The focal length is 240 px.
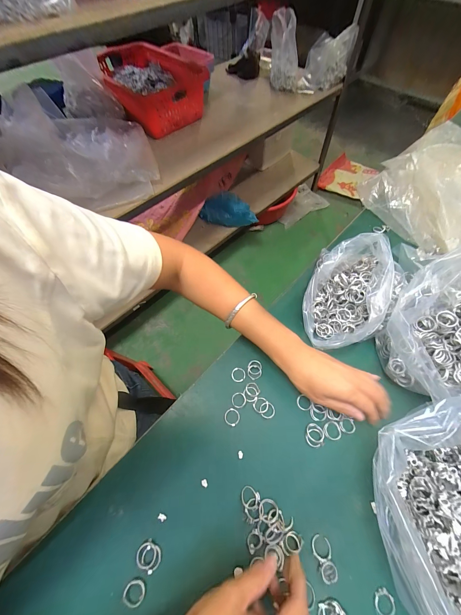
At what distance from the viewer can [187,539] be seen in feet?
0.903

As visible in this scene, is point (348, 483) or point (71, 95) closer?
point (348, 483)

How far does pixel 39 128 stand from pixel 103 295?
88.8 cm

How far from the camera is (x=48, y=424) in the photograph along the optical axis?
0.612ft

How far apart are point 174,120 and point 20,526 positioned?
115.8cm

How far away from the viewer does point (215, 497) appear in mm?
292

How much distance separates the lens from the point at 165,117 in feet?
2.964

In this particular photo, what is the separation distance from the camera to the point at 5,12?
0.419 meters

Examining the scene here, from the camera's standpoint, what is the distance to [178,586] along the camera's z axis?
25.7 cm

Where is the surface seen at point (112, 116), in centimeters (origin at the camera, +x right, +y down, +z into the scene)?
(-43.4, -70.0, 88.0)

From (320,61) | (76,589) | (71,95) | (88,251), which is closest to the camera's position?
(88,251)

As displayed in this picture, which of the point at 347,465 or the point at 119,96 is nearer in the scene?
the point at 347,465

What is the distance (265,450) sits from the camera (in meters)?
0.315

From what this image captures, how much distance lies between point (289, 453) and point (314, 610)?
13.8cm

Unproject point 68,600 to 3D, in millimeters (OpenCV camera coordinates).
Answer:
(-171, 310, 255)

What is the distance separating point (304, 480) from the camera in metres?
0.301

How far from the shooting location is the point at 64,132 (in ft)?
2.647

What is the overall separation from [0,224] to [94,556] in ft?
1.155

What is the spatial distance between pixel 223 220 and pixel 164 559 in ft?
3.725

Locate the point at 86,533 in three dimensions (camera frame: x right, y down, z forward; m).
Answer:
(-0.168, 0.263, 0.280)

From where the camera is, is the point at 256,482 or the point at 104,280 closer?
the point at 104,280

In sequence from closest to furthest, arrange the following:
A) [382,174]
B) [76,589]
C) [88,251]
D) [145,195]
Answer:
[88,251] < [76,589] < [382,174] < [145,195]

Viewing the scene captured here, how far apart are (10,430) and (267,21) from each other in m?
1.585
